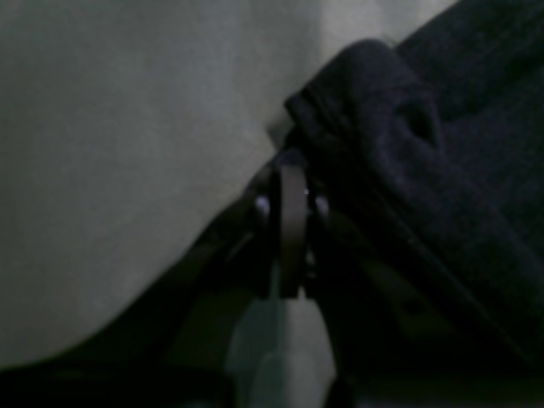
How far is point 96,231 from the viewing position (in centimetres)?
12.3

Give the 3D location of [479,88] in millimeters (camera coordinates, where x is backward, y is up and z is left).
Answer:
(-127, 49, -88)

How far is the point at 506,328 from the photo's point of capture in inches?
4.06

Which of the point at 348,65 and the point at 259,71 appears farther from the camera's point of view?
the point at 259,71

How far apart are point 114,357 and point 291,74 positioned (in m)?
0.12

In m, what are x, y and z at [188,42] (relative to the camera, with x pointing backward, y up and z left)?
(-0.134, 0.069, 0.036)

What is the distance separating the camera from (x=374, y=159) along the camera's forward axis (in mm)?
105

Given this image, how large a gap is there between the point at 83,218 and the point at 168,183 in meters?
0.04

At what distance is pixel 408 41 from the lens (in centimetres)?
13.2

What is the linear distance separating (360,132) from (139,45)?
0.10 m

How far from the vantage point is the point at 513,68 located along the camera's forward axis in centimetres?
12.8

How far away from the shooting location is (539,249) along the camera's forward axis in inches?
4.80

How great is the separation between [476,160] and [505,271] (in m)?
0.05

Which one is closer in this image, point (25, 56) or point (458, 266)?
point (458, 266)

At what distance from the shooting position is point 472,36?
0.425ft

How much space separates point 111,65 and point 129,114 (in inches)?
0.92

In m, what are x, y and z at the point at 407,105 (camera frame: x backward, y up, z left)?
(-0.110, 0.036, -0.049)

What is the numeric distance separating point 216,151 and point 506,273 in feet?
0.38

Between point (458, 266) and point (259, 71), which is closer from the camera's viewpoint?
point (458, 266)

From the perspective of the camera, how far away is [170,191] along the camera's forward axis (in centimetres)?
12.5

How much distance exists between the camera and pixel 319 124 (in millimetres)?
114
